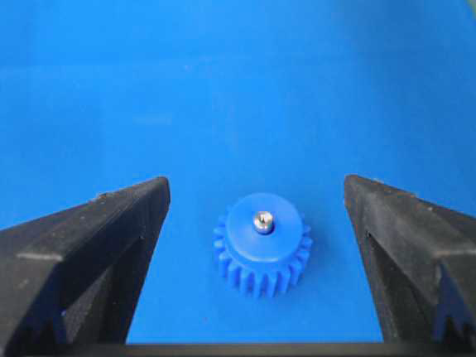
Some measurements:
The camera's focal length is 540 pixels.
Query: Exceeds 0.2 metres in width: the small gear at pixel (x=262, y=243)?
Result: nope
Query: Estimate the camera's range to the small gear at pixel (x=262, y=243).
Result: 33.3 centimetres
